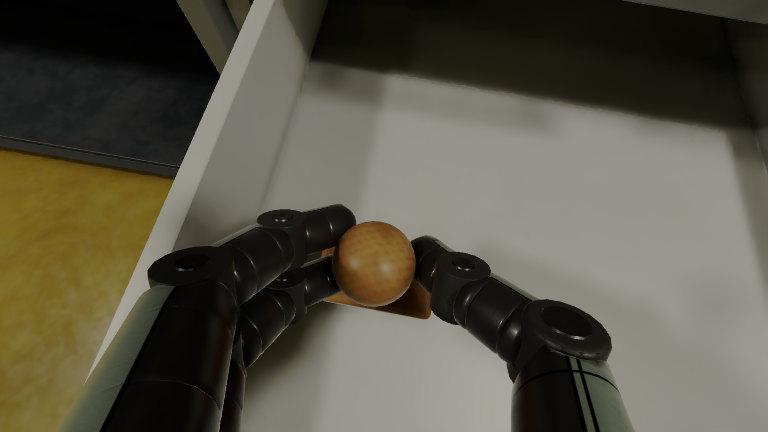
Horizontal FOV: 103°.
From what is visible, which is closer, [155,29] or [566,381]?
[566,381]

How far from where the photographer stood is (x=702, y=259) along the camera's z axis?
0.227m

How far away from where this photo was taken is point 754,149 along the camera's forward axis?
0.263 metres

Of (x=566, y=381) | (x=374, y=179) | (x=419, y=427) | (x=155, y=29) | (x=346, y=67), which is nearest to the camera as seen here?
(x=566, y=381)

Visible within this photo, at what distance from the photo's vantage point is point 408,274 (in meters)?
0.107

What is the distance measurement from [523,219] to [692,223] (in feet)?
0.436

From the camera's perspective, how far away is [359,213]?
22.6cm

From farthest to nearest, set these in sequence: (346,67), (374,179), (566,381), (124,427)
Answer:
(346,67) → (374,179) → (566,381) → (124,427)

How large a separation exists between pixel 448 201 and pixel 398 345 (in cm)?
10.8

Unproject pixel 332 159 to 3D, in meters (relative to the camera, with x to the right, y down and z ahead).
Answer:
(-0.040, -0.044, 0.239)

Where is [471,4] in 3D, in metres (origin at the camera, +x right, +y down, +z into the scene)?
(0.087, -0.210, 0.305)

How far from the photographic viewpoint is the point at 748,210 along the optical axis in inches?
9.54

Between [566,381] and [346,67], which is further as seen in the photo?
[346,67]

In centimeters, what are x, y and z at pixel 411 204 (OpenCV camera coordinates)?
(2.1, -0.9, 23.0)

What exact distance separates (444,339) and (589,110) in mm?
232

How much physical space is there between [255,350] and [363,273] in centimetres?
3.9

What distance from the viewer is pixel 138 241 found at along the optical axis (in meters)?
0.821

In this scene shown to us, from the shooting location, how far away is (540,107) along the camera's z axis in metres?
0.266

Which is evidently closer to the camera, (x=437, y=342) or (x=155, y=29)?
(x=437, y=342)

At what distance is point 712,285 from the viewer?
220mm

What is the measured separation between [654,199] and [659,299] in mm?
79

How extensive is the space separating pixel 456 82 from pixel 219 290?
0.865ft

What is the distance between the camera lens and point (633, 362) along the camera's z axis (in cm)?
20.0
